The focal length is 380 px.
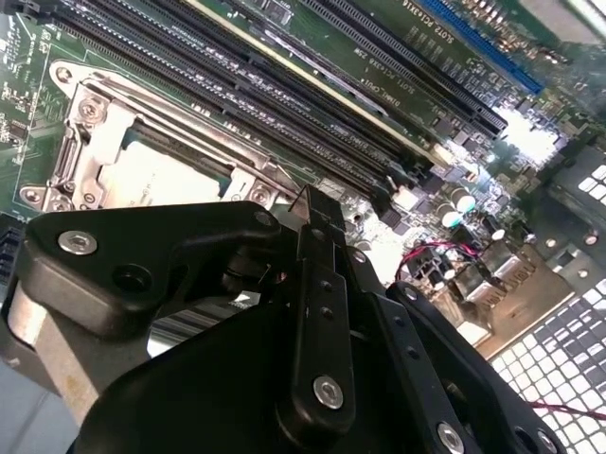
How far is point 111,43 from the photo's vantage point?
0.404 ft

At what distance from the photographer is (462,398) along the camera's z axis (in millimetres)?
86

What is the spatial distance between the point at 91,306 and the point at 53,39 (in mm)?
109

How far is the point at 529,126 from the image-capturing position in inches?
5.93

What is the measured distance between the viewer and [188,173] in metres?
0.15

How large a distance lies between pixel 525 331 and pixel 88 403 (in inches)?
6.78

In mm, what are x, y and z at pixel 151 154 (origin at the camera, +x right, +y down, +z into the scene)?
(-57, -27, 141)

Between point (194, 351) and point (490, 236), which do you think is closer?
point (194, 351)

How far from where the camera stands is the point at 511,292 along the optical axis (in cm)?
17.8

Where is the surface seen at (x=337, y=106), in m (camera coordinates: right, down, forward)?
(0.013, -0.045, 0.139)

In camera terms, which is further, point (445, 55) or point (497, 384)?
point (445, 55)

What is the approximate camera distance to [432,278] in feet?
0.59

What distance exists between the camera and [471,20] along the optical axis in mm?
113

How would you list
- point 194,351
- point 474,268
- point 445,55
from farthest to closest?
point 474,268
point 445,55
point 194,351

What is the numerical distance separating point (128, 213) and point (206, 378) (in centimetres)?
4.2

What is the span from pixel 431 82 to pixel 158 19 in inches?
3.76

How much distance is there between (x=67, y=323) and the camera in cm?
6.5

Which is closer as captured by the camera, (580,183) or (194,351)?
(194,351)

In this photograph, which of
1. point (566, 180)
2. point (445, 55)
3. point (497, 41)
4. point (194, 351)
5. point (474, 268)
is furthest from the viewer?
point (474, 268)

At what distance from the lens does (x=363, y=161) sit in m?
0.15

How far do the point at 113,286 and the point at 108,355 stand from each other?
1.2 cm

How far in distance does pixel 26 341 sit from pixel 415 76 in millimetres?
137

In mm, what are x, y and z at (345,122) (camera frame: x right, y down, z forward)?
(16, -39, 141)
